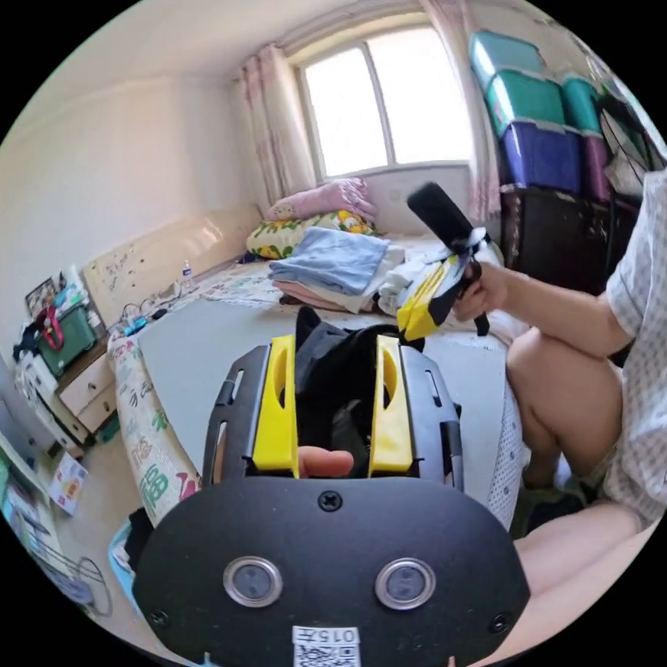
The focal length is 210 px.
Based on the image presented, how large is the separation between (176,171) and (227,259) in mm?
1243

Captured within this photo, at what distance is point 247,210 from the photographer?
2392mm

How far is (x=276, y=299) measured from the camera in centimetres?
92.1

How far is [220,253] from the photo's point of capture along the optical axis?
2.20 metres

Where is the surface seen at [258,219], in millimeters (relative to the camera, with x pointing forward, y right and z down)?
(2530, -1007, -1520)

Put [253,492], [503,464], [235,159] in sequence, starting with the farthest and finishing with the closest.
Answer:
[235,159] → [503,464] → [253,492]

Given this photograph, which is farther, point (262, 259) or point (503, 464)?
point (262, 259)

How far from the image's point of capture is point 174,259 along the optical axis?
177.8 cm

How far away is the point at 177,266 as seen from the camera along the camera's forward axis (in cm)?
181.3

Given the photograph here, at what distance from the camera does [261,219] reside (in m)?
2.56

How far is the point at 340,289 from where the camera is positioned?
68.3 cm

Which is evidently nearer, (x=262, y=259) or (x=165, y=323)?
(x=165, y=323)

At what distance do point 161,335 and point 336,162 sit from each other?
238.8 centimetres

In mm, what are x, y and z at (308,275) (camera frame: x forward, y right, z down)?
(741, -90, -206)

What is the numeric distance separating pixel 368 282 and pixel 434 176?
1581mm

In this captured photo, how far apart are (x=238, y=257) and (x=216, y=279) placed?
0.72m

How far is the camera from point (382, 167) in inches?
64.37

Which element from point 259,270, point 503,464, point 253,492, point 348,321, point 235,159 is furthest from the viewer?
point 235,159

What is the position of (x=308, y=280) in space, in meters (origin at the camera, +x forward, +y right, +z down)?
(0.751, -0.088, -0.189)

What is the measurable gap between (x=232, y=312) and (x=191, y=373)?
15.96 inches

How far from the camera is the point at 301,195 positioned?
5.419ft

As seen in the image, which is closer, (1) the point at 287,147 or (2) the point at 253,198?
(1) the point at 287,147

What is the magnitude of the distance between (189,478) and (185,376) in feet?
1.14
